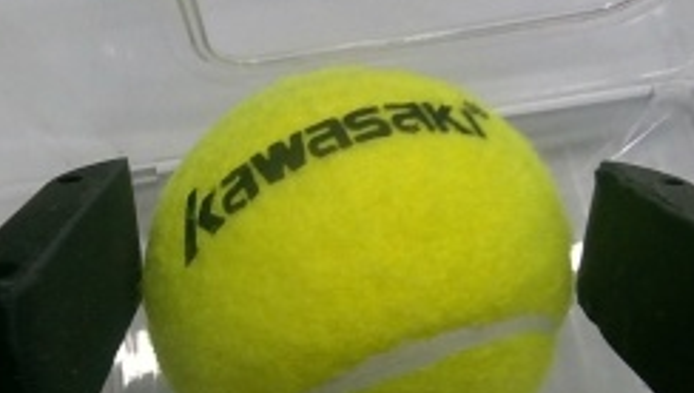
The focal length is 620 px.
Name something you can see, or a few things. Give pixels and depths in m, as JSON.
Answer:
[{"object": "yellow tennis ball", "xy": [359, 240], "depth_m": 0.065}]

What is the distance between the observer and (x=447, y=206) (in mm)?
68

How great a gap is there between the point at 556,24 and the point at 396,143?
4.25 inches

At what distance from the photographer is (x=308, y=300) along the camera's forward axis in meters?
0.065

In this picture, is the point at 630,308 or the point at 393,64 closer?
the point at 630,308

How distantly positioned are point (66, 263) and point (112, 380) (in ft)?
0.204

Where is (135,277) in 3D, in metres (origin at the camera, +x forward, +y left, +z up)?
(0.088, 0.031, -0.012)

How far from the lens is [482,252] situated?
6.8 cm

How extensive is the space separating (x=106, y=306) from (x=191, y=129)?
3.05 inches

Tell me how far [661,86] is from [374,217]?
0.384 ft

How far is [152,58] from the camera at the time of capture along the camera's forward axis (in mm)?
156

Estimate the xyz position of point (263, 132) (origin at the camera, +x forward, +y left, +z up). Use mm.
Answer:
(74, 10, 7)

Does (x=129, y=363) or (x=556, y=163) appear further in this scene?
(x=556, y=163)

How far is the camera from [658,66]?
0.513 ft

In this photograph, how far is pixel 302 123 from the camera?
2.86 inches

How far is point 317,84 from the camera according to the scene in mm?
78

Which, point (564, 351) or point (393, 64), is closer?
point (564, 351)

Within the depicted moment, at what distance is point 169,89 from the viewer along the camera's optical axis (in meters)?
0.153
